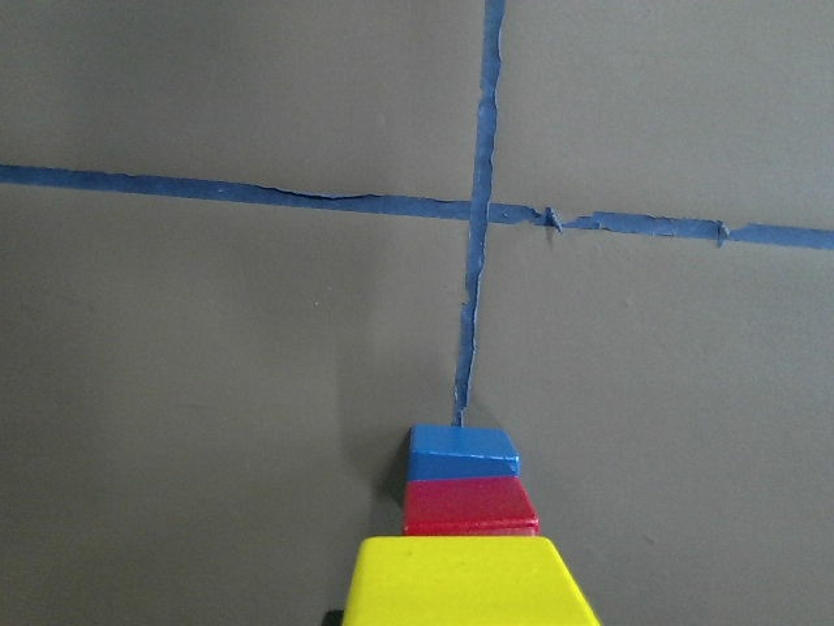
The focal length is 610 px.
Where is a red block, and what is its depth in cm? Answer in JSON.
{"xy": [459, 505], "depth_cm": 24.0}
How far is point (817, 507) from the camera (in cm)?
32.3
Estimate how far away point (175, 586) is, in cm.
32.6
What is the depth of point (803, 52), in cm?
31.1
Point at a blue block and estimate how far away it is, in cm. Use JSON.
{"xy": [445, 450], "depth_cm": 27.7}
